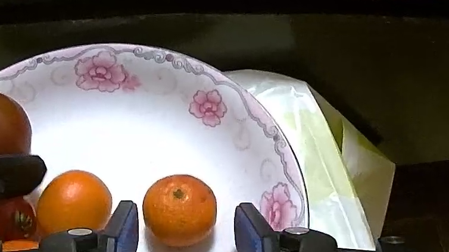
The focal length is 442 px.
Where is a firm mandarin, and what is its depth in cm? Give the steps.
Location: (179, 210)
Opposite edges: (179, 174), (179, 248)
Size in pixels = 248 - 174 = 74 px
Real size ≈ 3.0 cm
Depth = focal length · real size / size in pixels = 442 · 3.0 / 74 = 17.9 cm
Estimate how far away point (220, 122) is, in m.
0.206
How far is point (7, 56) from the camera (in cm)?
24.0
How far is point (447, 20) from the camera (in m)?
0.237
